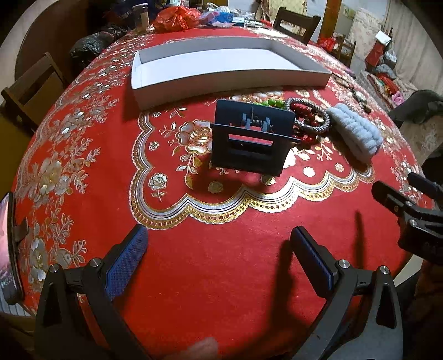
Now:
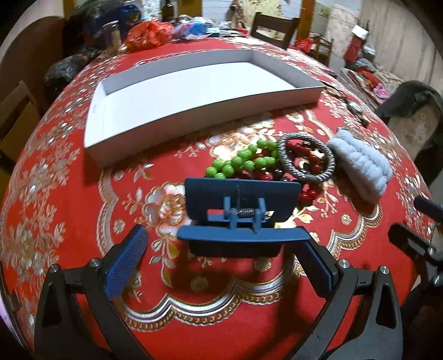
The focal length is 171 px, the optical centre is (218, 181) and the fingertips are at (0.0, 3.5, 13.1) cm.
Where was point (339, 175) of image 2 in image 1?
[336, 137]
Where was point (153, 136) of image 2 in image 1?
[187, 89]
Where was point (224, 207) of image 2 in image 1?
[242, 118]
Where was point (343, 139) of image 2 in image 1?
[339, 108]
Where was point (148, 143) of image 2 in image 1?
[183, 95]
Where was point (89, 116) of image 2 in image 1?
[133, 72]
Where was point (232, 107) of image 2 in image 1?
[251, 76]
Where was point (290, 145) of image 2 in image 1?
[294, 105]
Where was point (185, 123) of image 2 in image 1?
[214, 82]
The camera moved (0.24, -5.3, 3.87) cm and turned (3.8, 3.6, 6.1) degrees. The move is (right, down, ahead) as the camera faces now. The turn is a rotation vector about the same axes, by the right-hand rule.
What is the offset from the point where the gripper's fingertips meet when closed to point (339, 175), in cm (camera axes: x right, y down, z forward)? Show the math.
Match in image 1: (336, 137)
Lens distortion: too large to triangulate
Estimated depth ≈ 14.9 cm
Right of the camera ≈ 12.9 cm
Down from the camera ≈ -0.6 cm
Offset = (right, down, depth) - fingertips = (12.9, -0.6, 14.9) - (0.0, 3.5, 13.1) = (12.9, -4.1, 1.8) cm
Between the fingers? no
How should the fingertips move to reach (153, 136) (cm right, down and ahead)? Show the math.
Match in image 1: (187, 89)
Lens distortion: too large to triangulate
Estimated depth ≈ 15.1 cm
Right of the camera ≈ -6.3 cm
Down from the camera ≈ -4.2 cm
Offset = (right, down, depth) - fingertips = (-6.3, -4.2, 15.1) - (0.0, 3.5, 13.1) = (-6.3, -7.7, 2.0) cm
Between the fingers? no
